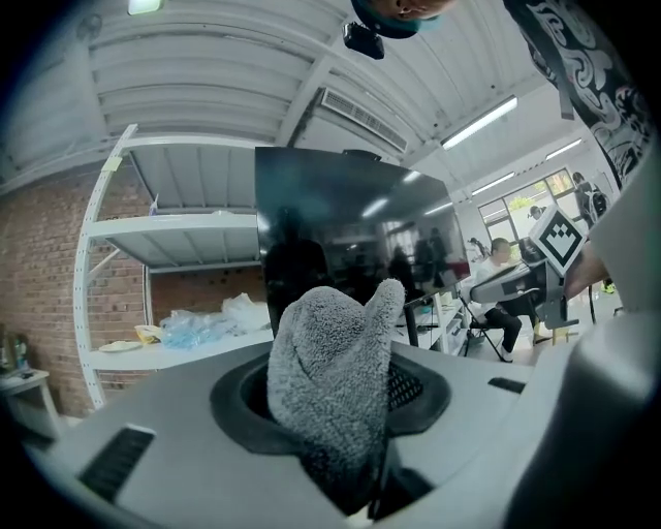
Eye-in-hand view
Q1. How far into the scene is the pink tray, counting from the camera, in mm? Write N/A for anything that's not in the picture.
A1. N/A

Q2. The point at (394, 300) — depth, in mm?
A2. 86 mm

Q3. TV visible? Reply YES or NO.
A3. YES

